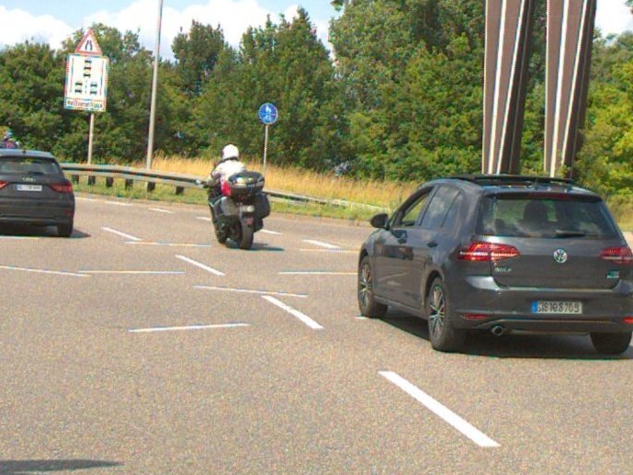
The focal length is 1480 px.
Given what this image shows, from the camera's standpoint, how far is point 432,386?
10.8m

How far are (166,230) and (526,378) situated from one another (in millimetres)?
17836

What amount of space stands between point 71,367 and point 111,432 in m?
2.54

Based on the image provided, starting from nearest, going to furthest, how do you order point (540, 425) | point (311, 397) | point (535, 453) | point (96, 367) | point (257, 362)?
point (535, 453) → point (540, 425) → point (311, 397) → point (96, 367) → point (257, 362)

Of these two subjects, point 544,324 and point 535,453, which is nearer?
point 535,453

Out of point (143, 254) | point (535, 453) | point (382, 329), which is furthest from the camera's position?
point (143, 254)

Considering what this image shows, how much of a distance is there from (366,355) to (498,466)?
4.48 metres

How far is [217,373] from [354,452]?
2962mm

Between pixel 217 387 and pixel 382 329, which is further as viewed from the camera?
pixel 382 329

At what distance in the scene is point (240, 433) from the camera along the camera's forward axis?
8.52 metres

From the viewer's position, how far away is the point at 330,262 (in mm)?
23094

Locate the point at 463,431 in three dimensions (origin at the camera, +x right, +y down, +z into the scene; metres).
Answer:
(0.86, 1.08, 8.82)

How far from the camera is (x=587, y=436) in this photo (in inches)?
349

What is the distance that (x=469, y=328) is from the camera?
40.0 ft

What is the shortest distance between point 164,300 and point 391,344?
3798 millimetres

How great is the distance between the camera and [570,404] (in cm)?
1014

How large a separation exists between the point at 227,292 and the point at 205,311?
2.24 metres

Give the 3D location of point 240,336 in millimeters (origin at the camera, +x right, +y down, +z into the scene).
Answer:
(-690, 848, 13414)

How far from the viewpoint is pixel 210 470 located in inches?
295

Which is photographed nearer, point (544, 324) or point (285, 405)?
point (285, 405)

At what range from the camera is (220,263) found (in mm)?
21863

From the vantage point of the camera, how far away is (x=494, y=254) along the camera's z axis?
39.4 ft

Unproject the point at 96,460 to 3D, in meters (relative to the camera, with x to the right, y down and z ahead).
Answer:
(-1.14, 1.10, 7.71)
